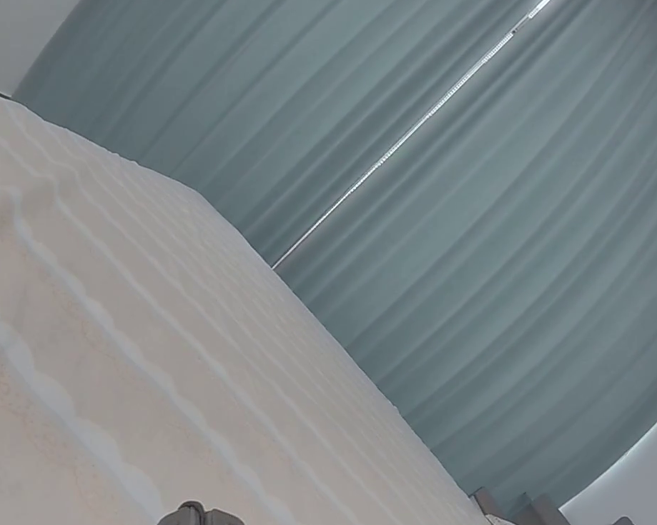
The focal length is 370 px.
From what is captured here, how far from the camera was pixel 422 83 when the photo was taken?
1.425 m

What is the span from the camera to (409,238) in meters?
1.427

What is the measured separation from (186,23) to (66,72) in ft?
2.136

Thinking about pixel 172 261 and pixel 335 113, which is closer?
pixel 172 261

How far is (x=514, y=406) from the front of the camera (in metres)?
1.457

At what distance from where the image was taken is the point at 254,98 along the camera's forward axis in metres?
1.446

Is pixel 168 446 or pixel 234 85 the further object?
pixel 234 85

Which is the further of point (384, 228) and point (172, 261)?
point (384, 228)

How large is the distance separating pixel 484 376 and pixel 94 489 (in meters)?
1.558

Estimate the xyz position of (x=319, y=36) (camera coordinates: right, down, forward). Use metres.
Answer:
(0.014, -0.910, 1.439)

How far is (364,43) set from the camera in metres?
1.433

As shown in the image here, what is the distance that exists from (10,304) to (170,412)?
0.106m

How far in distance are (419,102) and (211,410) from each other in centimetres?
146.0

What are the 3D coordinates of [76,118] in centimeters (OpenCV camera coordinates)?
(-113.2, -75.0, 146.3)

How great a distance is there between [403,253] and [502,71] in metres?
0.821

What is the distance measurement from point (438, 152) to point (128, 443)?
57.73 inches

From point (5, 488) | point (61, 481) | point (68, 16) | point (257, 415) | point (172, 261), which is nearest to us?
point (5, 488)

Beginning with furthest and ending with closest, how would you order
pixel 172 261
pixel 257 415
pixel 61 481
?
pixel 172 261 → pixel 257 415 → pixel 61 481

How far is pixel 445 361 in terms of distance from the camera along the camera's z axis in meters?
1.435

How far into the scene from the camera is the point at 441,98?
4.674ft

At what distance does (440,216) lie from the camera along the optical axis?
4.670 feet

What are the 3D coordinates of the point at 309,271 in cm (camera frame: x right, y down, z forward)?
(-7.1, 3.1, 143.0)

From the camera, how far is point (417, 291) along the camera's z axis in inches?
56.22
